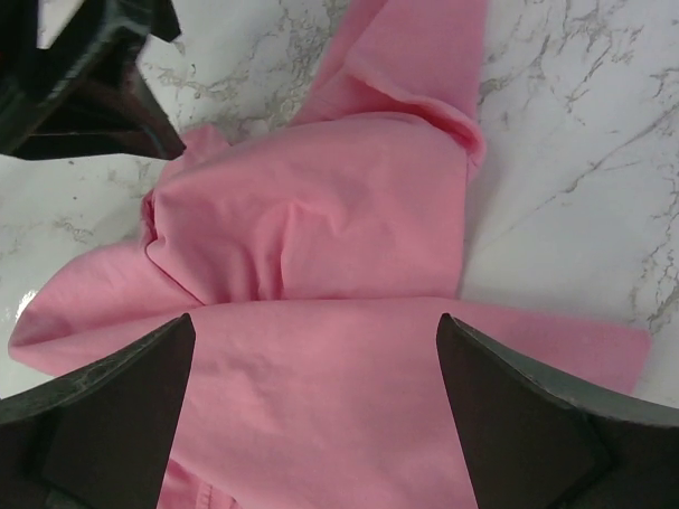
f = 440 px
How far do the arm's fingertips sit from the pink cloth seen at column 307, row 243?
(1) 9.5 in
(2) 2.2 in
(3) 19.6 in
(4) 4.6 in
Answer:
4
